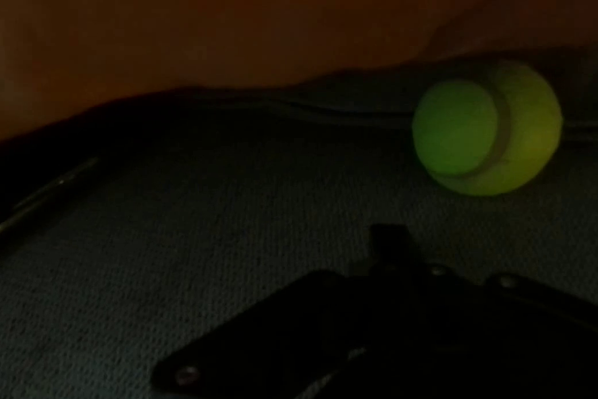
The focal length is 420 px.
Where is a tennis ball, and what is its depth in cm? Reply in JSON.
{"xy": [487, 129], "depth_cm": 17.5}
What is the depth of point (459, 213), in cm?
19.6
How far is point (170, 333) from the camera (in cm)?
17.4
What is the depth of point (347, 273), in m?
0.182
